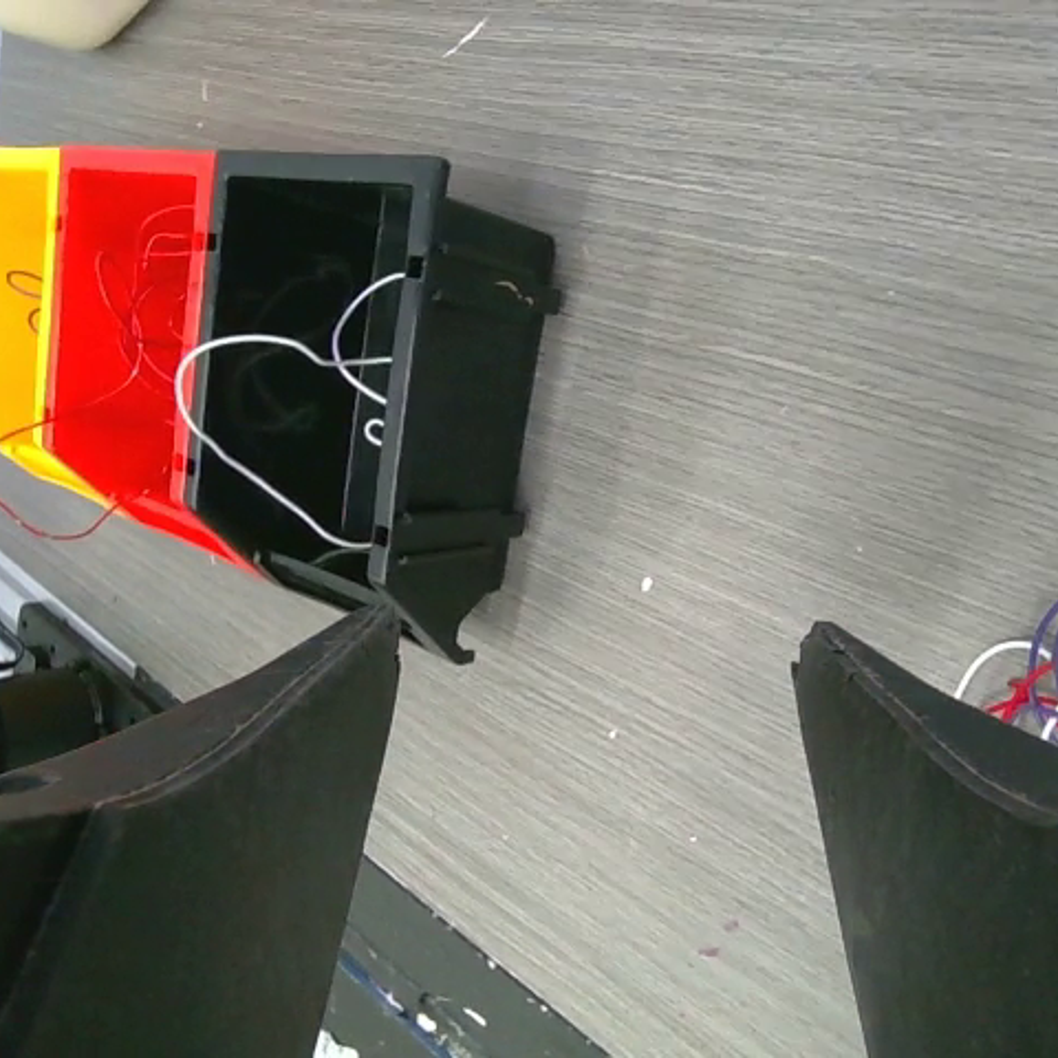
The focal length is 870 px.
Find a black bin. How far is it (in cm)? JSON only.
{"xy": [305, 225], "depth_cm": 35.8}
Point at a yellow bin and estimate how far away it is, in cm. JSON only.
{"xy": [1, 188], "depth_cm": 46.3}
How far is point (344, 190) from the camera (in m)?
0.304
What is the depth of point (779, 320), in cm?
29.1
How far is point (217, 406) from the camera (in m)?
0.346
